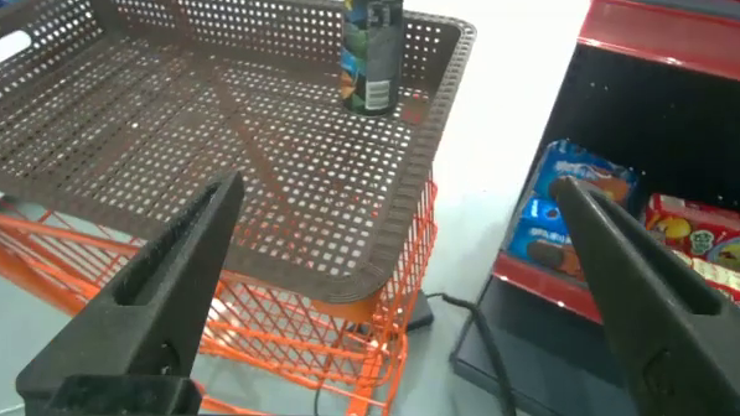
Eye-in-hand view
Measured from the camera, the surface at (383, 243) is 27.1 centimetres away.
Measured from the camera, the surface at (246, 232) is 36.6 centimetres away.
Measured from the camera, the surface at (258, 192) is 39.2 centimetres away.
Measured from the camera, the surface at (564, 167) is 68.0 centimetres away.
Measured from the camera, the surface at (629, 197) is 63.4 centimetres away.
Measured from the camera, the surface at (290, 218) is 36.9 centimetres away.
